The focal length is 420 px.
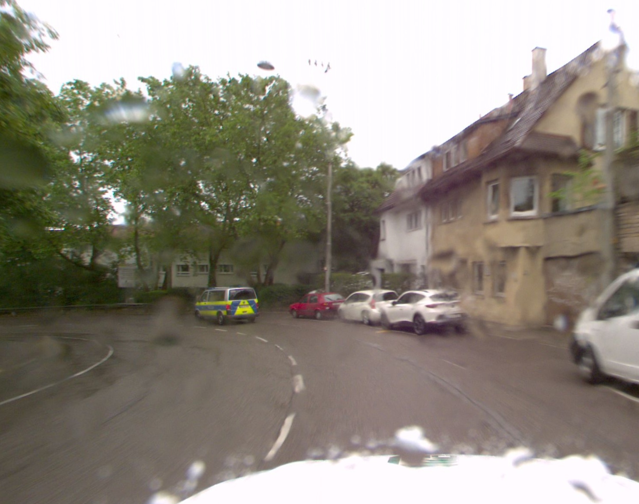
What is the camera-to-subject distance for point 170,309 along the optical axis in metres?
38.9

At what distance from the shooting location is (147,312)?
121ft

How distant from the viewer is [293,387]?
7454 mm

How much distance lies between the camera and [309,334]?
16.9 meters

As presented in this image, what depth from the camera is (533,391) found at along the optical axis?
5.54 meters

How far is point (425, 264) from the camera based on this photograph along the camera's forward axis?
2216cm

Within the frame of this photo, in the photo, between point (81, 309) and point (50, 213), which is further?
point (81, 309)

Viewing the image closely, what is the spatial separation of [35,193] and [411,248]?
53.8ft

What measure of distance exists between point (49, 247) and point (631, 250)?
1543 inches

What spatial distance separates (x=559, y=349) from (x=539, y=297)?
478cm

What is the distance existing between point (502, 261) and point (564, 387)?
32.8ft

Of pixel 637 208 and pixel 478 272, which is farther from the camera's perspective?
pixel 478 272

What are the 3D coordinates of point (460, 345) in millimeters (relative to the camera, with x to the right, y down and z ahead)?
(3799, 2448, 10648)

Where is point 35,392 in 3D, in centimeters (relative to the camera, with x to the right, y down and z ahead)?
(-511, 265, 912)

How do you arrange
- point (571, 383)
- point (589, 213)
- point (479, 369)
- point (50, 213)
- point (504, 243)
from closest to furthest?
1. point (571, 383)
2. point (479, 369)
3. point (589, 213)
4. point (504, 243)
5. point (50, 213)

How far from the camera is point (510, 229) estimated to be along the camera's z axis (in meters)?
13.7

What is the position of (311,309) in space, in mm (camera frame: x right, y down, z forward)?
(-225, 3057, 23147)

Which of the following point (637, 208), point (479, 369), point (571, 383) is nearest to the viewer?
point (571, 383)

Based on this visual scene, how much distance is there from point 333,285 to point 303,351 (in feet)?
58.3

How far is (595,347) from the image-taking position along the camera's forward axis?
5562 mm

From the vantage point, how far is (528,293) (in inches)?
527

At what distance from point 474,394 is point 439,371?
1786mm

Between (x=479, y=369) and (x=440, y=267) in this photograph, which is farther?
(x=440, y=267)
